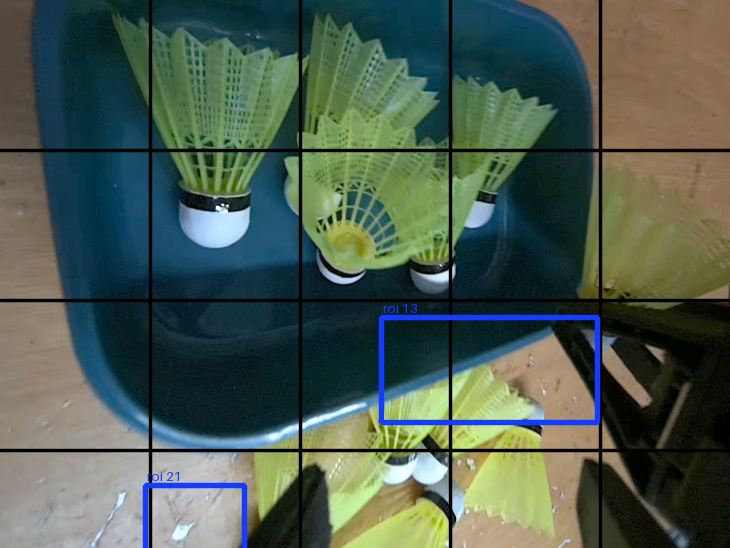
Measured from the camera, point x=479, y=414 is 26.2 cm away.
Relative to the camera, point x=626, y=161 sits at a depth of 37.4 cm.
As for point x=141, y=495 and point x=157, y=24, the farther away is point x=141, y=495.
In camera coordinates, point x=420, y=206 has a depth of 19.9 cm.
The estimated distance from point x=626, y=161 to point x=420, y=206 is 29.2 cm.
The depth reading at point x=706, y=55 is 43.5 cm.
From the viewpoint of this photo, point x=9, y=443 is 19.3 cm away.
